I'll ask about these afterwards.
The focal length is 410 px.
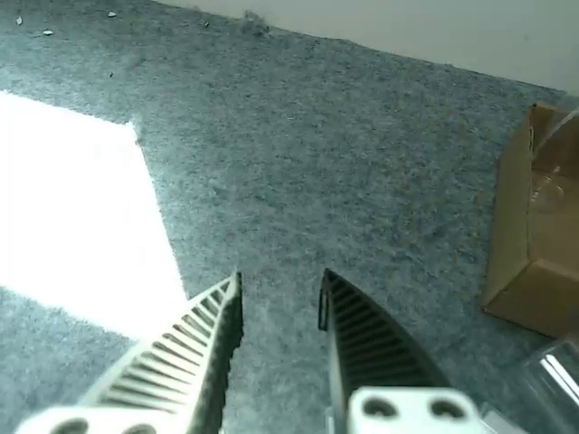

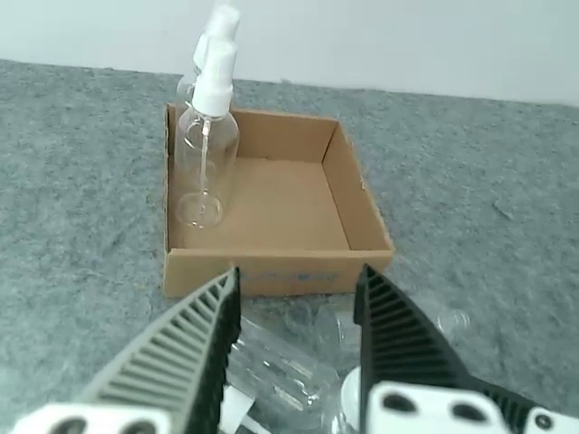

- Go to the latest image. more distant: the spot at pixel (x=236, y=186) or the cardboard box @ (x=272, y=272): the spot at pixel (x=236, y=186)
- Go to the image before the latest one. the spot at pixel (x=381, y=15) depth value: 0.361 metres
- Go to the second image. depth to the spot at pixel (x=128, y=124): 0.451 metres
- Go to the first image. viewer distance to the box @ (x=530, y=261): 0.178 metres
